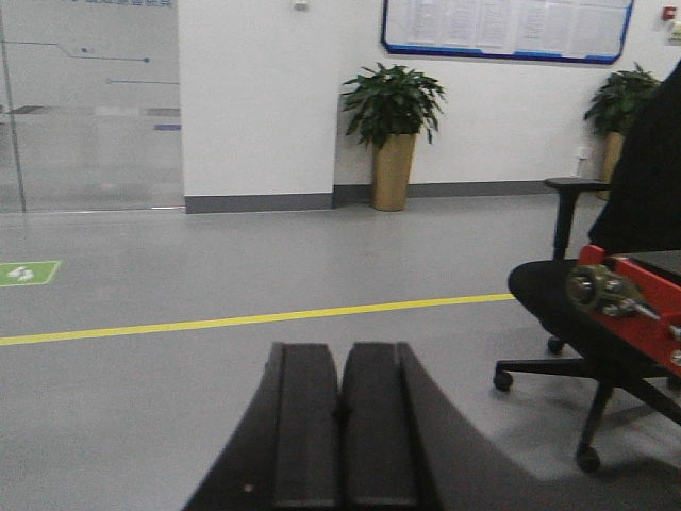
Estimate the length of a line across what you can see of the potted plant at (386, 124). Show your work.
Physical size ≈ 84.8 cm
Edge pixels: (372, 193), (399, 66)
Size in the image = √((399 − 372)² + (193 − 66)²) = 130 px
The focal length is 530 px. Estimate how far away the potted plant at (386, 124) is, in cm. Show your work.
Distance from the camera = focal length × physical size ÷ size in the image = 530 × 84.8 ÷ 130 = 345.7 cm
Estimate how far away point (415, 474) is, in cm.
8.3
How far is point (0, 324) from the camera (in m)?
1.936
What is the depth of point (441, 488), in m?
0.074
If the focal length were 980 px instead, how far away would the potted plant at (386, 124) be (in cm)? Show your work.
Distance from the camera = focal length × physical size ÷ size in the image = 980 × 84.8 ÷ 130 = 639.3 cm
